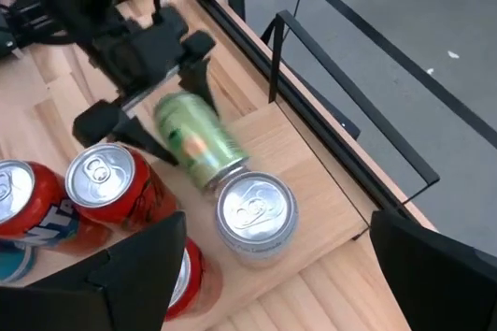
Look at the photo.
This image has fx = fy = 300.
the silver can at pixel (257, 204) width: 62 millimetres
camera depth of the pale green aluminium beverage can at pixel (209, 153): 277 millimetres
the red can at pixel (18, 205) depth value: 229 millimetres
